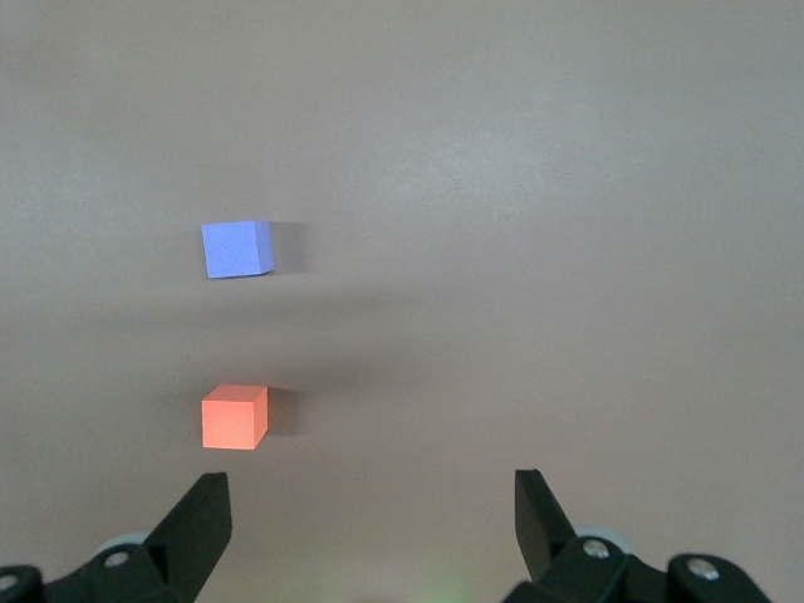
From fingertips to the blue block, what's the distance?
42.7 cm
